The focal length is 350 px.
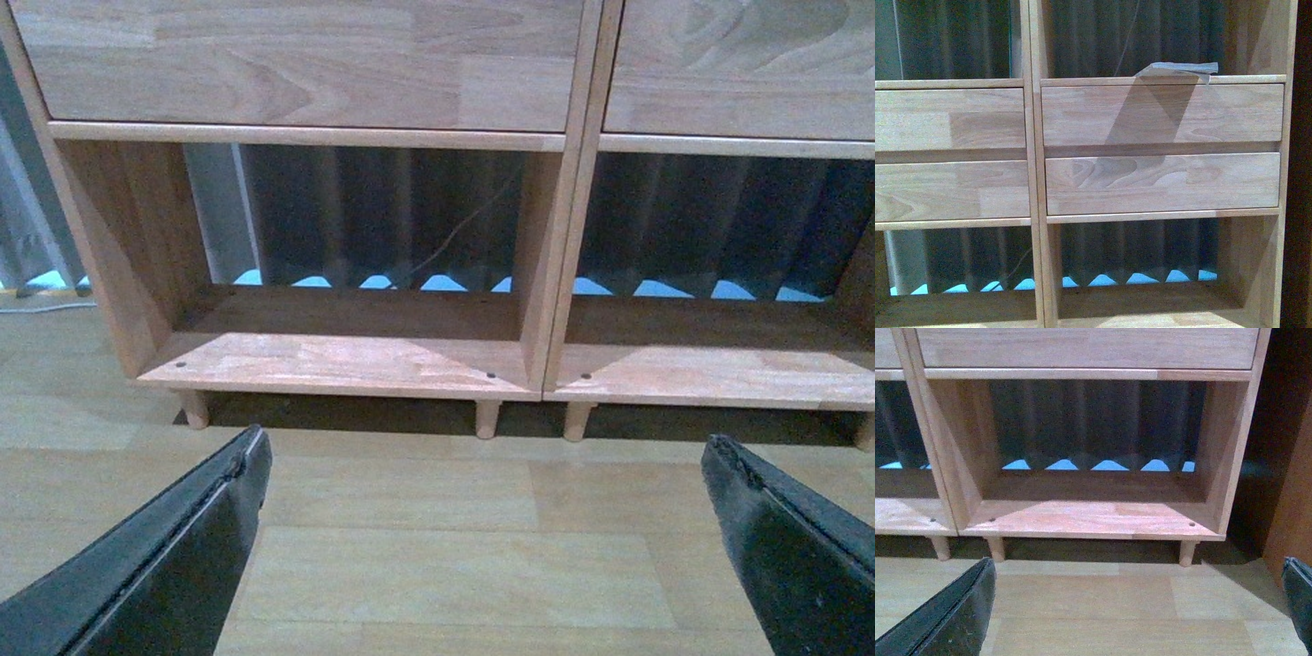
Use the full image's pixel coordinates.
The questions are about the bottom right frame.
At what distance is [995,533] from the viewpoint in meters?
0.80

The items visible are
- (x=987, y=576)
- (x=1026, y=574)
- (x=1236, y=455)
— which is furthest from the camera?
(x=1026, y=574)

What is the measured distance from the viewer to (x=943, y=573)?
0.79m

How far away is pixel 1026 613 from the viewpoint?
0.74 meters

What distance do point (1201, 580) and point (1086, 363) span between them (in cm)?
53.5

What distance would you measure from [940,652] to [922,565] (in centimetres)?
82.8

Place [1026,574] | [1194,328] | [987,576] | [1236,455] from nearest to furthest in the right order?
[987,576] < [1194,328] < [1236,455] < [1026,574]

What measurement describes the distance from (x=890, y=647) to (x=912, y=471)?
1.05 meters

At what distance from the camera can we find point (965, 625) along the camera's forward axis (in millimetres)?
84

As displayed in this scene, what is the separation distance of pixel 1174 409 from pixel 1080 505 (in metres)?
0.36

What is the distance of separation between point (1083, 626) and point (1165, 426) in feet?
1.85

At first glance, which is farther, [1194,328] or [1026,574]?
[1026,574]

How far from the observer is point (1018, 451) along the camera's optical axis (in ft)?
3.37

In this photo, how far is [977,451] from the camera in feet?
2.79

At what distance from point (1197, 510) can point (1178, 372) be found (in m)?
0.40

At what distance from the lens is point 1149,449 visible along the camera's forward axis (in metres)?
1.01

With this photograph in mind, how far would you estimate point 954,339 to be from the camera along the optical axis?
566 millimetres

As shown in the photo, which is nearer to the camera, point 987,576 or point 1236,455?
point 987,576

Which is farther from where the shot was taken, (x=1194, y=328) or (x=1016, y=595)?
(x=1016, y=595)

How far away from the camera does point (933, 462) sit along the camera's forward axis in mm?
692

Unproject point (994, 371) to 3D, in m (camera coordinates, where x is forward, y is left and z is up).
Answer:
(0.580, 0.161, 0.197)

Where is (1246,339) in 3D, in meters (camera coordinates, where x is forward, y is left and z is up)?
(0.536, -0.239, 0.239)

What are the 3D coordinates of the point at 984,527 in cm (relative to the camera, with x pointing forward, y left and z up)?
(80.8, 24.7, -8.0)
